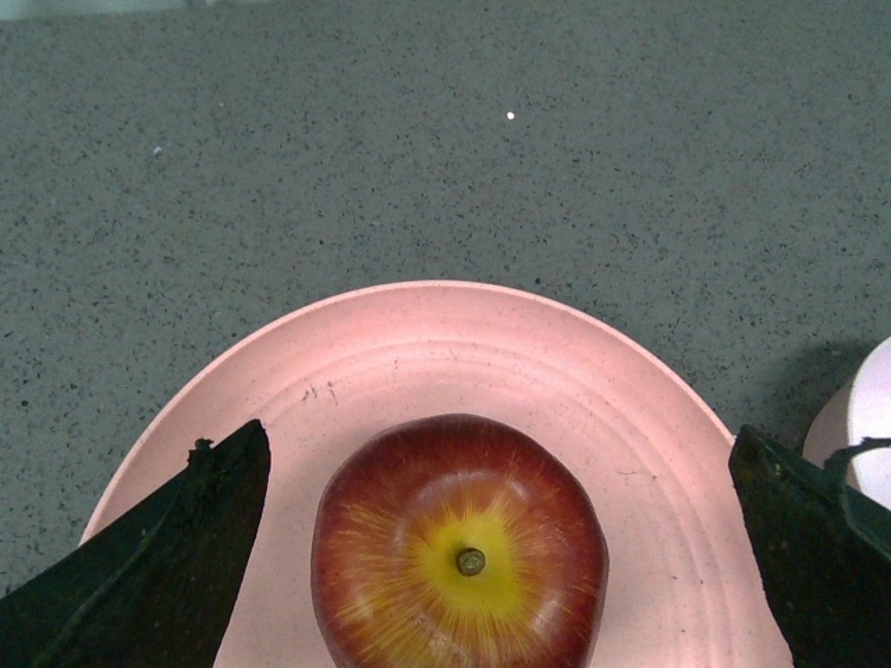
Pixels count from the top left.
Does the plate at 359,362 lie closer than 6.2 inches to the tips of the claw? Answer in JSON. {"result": true}
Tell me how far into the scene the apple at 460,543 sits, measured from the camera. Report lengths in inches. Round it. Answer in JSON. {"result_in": 5}
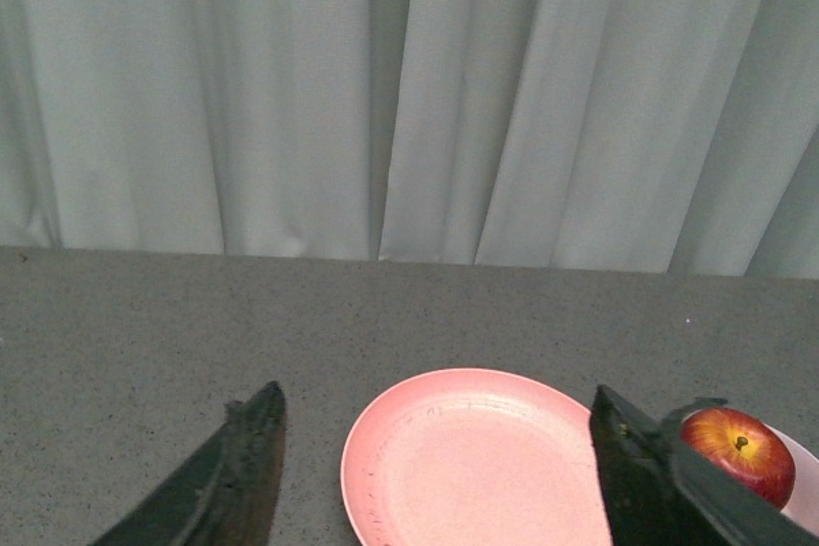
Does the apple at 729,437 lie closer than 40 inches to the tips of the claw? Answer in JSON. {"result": true}
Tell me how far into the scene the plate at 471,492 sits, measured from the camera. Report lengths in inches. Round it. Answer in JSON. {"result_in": 16}
